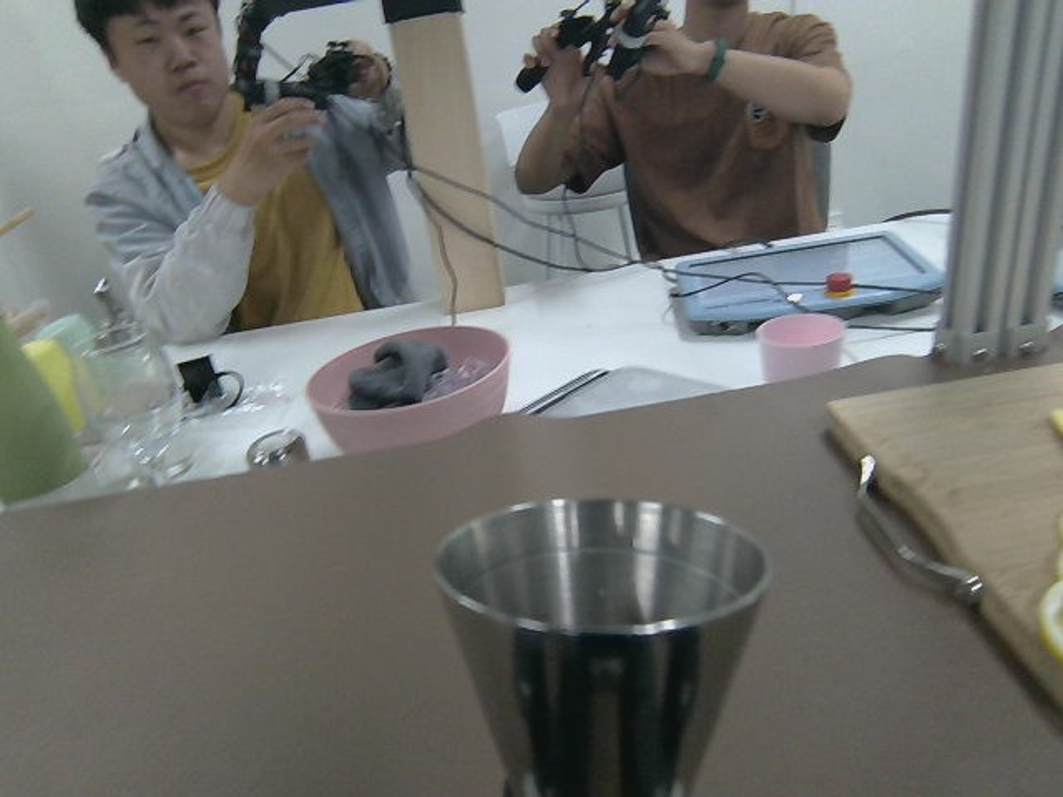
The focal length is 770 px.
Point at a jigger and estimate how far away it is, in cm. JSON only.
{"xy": [603, 640], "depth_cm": 15.1}
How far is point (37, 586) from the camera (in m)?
0.48
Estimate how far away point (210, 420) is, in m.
0.91
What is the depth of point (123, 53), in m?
1.06
